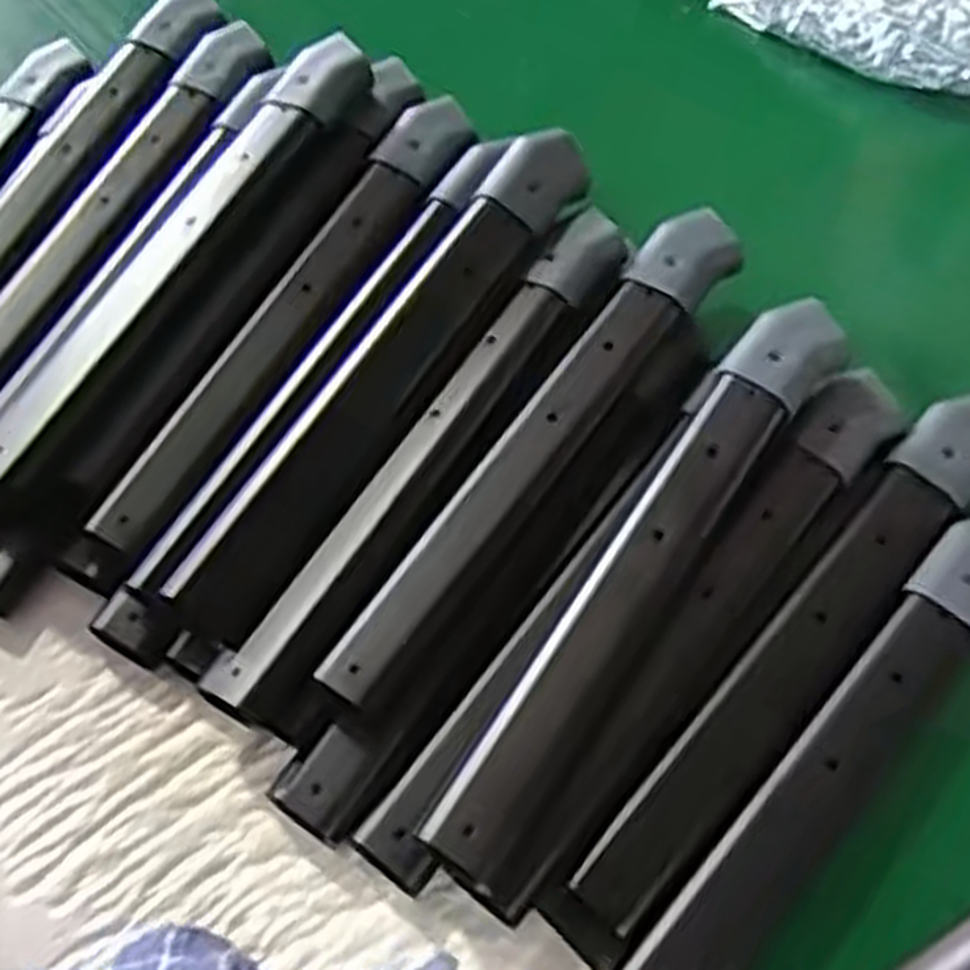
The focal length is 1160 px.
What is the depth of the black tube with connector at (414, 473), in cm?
68.2
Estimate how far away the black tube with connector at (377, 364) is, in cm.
68.8
